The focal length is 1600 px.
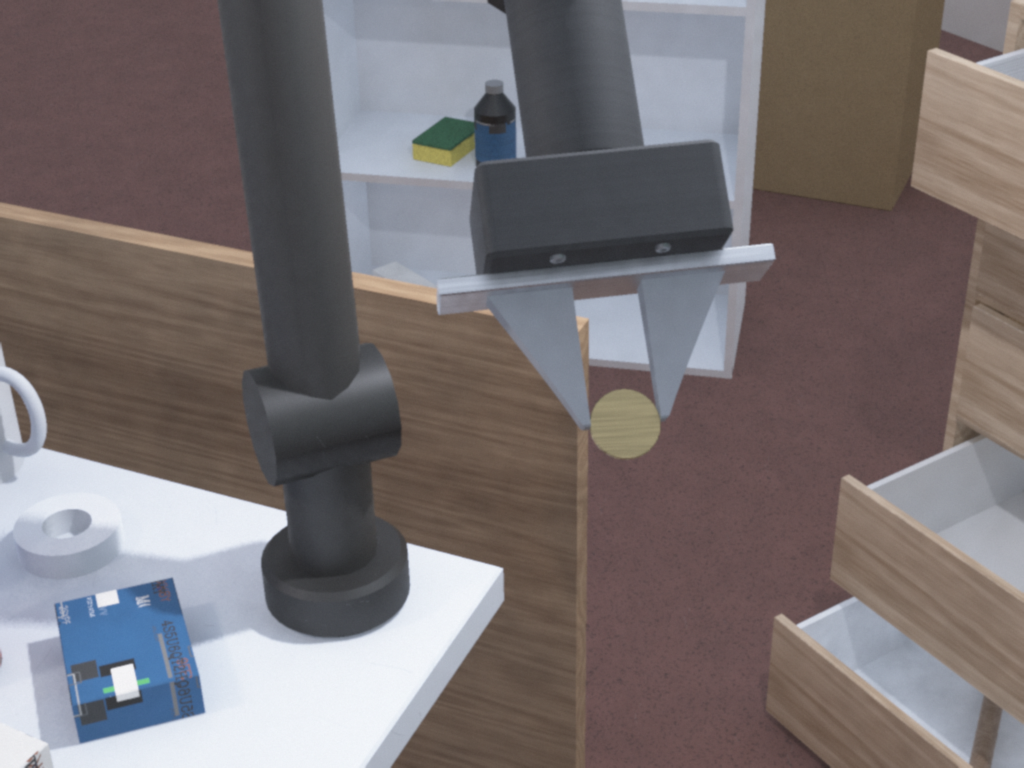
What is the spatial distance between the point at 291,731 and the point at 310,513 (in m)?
0.13

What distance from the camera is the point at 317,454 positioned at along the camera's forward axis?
90.3 centimetres

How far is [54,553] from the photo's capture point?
101.3cm

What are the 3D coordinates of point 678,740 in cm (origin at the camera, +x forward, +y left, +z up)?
(193.8, -20.2, -43.3)

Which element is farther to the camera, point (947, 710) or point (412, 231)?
point (412, 231)

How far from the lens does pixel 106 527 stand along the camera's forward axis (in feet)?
3.40

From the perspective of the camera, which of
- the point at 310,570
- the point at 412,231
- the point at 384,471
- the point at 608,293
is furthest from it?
the point at 412,231

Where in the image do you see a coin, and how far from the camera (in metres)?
(625,424), 0.516 metres

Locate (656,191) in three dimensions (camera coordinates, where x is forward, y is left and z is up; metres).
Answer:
(0.507, -0.046, 0.061)

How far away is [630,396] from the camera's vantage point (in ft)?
1.70

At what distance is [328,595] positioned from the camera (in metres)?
0.95

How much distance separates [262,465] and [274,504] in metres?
0.30

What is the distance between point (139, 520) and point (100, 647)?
166 mm

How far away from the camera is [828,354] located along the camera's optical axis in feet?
8.87

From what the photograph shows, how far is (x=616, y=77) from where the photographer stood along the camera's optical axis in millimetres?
528

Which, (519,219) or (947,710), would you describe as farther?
(947,710)

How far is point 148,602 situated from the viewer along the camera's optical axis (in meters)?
0.95

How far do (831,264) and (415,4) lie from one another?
0.91m
